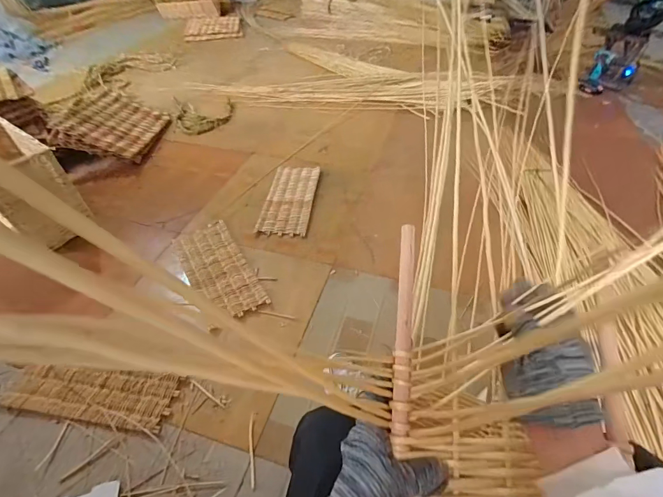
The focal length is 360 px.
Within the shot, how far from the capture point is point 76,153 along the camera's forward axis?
174.9cm

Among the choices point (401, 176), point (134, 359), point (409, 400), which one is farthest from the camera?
point (401, 176)

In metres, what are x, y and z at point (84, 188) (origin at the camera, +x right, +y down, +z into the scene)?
(-1.195, -0.288, 1.753)

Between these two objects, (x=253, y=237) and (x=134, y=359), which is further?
(x=253, y=237)

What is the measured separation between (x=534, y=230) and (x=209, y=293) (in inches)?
45.88

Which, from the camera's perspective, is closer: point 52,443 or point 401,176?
point 52,443

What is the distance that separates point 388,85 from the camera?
93.68 inches

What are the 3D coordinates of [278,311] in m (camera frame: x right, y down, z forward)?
(-0.162, 0.191, 1.104)

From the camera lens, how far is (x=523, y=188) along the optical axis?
1.480 m

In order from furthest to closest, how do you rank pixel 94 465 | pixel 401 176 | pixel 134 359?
1. pixel 401 176
2. pixel 94 465
3. pixel 134 359

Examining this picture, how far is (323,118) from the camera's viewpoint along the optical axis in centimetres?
206.3

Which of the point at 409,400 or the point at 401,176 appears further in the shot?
the point at 401,176

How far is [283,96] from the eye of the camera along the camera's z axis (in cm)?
233.8

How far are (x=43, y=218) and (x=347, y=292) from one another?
3.674ft

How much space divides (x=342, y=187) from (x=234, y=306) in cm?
77.3

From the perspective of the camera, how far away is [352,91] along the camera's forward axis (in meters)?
2.351

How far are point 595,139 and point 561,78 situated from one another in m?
0.597

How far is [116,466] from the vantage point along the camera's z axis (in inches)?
33.19

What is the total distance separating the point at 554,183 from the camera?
1474 mm

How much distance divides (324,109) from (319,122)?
0.702ft

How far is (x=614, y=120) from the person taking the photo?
2.082 metres

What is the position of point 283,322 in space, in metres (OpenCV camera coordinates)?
(-0.141, 0.215, 1.061)

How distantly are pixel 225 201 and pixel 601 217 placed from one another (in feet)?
4.777
